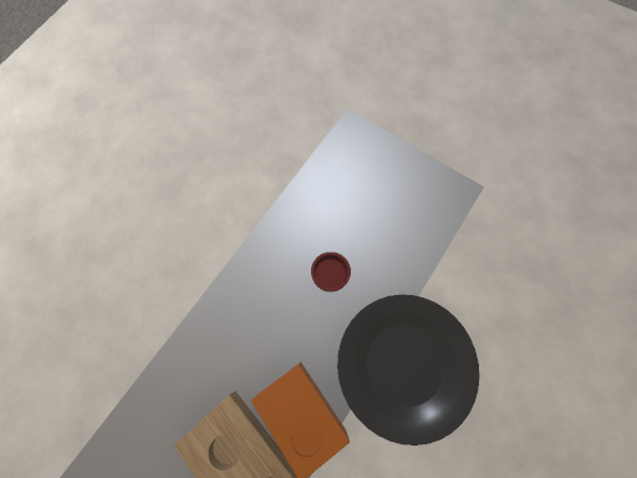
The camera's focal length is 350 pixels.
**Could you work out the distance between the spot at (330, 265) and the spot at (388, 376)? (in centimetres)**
14

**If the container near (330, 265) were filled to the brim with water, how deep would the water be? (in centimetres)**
2

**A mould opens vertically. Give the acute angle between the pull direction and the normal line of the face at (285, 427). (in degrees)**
1

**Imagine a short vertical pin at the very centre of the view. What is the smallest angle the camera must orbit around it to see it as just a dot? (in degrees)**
17

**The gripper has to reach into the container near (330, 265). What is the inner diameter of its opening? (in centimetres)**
4

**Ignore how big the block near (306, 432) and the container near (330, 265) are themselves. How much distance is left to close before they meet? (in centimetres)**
8

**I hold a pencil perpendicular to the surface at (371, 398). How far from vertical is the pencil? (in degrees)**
25

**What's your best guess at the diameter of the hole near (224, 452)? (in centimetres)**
3

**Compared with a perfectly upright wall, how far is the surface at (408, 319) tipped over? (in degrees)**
64

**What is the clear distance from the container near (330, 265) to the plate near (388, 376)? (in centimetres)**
3

